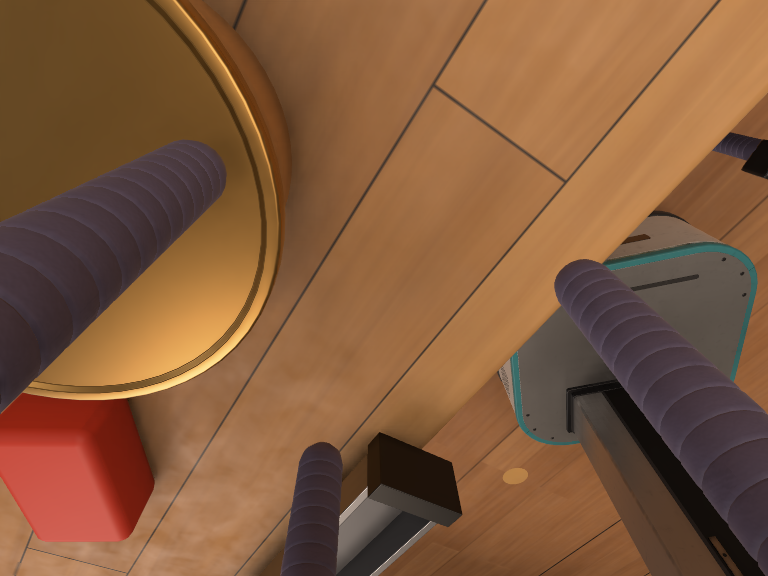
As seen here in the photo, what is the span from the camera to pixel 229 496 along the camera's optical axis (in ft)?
1.164

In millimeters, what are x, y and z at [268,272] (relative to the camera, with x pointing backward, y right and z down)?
(-153, -42, -6)

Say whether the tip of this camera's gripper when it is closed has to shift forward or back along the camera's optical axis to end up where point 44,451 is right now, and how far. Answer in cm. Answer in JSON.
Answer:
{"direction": "forward", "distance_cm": 11.0}

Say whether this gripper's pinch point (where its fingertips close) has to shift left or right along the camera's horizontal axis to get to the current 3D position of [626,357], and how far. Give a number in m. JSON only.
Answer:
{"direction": "right", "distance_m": 0.058}

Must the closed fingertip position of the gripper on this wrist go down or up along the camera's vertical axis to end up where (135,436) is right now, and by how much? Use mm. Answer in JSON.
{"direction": "down", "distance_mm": 98}

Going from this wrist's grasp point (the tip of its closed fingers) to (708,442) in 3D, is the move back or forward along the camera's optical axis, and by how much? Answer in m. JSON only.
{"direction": "back", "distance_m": 0.069}

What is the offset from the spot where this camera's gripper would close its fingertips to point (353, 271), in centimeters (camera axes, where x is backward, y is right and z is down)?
(-11.4, -1.4, -1.9)

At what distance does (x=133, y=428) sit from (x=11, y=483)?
0.069 metres

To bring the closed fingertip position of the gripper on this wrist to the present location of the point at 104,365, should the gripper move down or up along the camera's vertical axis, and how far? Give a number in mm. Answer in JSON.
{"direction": "down", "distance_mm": 23}

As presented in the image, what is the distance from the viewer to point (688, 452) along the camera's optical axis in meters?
0.075

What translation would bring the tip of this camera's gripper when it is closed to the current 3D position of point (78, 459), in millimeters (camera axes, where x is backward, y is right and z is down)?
(-114, -180, 95)

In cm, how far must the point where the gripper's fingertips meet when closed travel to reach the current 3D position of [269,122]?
8.7

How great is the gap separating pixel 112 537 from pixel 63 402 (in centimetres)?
10.5

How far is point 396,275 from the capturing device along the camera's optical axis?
25.7 centimetres

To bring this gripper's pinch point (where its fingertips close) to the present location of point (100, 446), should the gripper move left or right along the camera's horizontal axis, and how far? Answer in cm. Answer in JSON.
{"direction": "left", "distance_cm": 17.2}

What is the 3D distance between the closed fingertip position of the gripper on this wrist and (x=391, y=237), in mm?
111

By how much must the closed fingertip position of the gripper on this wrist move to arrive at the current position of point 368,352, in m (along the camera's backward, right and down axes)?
(-0.144, -0.006, 0.035)

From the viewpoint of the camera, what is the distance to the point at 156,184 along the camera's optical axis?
0.078m

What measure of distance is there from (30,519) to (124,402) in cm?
9.7

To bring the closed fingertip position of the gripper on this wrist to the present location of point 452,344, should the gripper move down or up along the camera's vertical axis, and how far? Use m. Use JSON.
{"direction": "down", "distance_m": 0.029}
